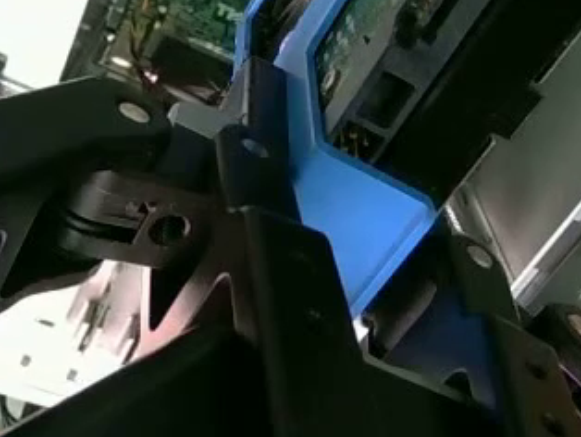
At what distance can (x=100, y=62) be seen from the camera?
16.17 inches

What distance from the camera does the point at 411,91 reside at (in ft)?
0.416

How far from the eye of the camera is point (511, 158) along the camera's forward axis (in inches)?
17.51

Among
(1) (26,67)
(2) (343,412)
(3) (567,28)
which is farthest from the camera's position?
(1) (26,67)

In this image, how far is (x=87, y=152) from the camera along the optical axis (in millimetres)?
96

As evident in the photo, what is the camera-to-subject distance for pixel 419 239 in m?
0.127

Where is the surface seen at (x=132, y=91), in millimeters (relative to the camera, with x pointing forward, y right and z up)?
(113, -25, 20)

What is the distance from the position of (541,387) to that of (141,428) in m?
0.052

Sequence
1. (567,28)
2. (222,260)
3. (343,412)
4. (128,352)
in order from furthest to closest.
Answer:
(128,352) > (567,28) > (222,260) > (343,412)

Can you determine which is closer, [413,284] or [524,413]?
[524,413]

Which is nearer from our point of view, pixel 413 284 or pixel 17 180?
pixel 17 180

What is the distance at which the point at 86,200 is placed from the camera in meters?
0.101

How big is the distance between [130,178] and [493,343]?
5.4cm

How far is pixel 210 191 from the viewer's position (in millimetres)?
110

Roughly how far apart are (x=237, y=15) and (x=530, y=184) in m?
0.194

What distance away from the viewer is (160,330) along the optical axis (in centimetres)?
10.4

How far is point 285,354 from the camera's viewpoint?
3.00 inches

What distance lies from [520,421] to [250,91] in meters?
0.077

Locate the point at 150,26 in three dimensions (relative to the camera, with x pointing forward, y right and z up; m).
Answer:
(0.429, -0.083, 0.114)

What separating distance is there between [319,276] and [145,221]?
0.029m

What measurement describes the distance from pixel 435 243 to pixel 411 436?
5.1 cm

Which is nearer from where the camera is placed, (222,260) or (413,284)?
(222,260)

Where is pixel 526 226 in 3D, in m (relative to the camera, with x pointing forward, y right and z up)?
(0.384, 0.122, -0.004)
